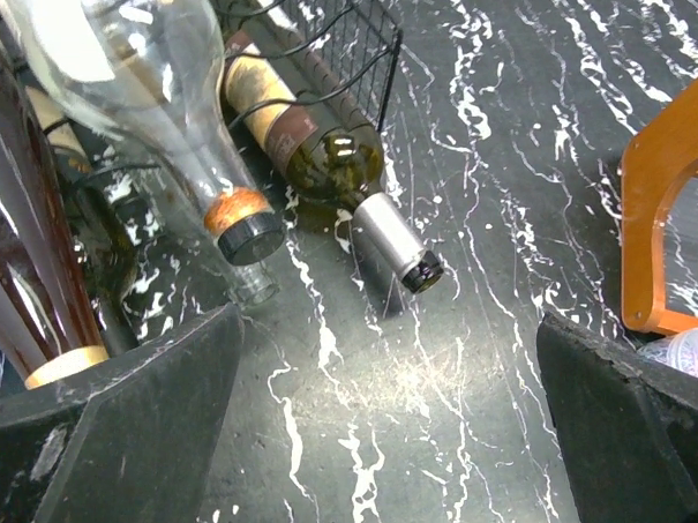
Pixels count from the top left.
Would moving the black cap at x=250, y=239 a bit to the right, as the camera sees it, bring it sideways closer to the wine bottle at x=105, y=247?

No.

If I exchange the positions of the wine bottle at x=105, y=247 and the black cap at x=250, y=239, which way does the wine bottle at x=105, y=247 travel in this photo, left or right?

Right.

